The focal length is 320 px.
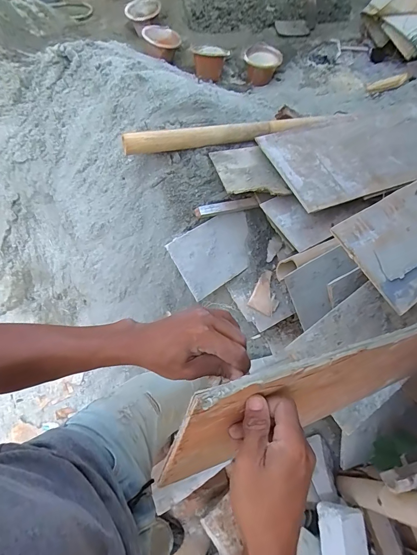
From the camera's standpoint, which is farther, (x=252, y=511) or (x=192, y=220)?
(x=192, y=220)

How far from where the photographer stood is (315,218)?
1.02m

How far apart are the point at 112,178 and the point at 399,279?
968 millimetres

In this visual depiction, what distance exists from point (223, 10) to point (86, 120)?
142.3cm

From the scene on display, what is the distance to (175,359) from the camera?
35.0 cm

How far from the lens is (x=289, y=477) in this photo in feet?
0.93

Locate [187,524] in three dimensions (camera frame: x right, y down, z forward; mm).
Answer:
(-73, 846, 1105)

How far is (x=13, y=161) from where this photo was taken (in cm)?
137.5

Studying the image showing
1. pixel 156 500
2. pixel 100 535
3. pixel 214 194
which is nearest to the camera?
pixel 100 535

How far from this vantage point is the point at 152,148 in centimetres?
102.4

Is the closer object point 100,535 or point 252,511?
point 252,511

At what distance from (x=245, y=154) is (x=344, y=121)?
1.308ft

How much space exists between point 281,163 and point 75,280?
3.118 feet

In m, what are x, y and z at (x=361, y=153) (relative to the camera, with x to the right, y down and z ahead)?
(0.512, -0.417, 1.081)

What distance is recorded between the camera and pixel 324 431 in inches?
45.75

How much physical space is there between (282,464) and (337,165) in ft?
3.23

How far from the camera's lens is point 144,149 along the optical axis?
1.01m

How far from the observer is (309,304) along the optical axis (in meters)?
0.95

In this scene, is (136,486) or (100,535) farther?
(136,486)

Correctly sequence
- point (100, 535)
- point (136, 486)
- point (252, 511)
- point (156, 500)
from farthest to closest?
1. point (156, 500)
2. point (136, 486)
3. point (100, 535)
4. point (252, 511)

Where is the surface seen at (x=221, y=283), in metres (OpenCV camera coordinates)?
(0.046, 0.019, 1.120)

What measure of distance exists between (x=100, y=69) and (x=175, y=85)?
335 millimetres

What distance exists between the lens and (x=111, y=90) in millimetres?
1115
